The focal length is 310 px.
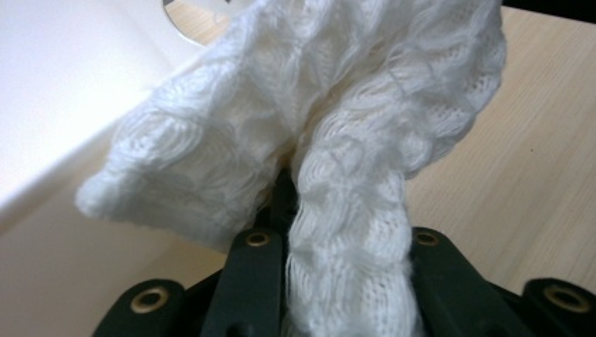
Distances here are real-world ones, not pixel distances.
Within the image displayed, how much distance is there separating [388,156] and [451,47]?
35 millimetres

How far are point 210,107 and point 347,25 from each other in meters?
0.039

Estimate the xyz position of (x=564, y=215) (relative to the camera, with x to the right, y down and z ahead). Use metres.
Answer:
(0.150, 0.026, 0.170)

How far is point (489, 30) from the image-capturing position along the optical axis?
3.17 inches

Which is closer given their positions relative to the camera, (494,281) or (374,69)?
(374,69)

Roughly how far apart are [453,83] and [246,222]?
6.9 centimetres

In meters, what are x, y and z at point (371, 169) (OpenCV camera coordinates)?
(0.017, 0.000, 0.070)

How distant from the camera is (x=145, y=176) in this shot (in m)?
0.072

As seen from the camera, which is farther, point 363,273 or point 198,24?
point 198,24

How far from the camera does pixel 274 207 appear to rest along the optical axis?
0.088 m

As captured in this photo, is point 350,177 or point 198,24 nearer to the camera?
point 350,177

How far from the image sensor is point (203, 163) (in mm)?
77

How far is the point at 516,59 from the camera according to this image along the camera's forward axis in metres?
0.247

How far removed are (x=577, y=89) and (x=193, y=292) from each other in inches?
11.16

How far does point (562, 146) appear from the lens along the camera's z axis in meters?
0.194

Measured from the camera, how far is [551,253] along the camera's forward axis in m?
0.161

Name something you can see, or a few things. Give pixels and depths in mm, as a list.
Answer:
- white knitted cloth [338,106]: 80 mm

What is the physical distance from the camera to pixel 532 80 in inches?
9.08
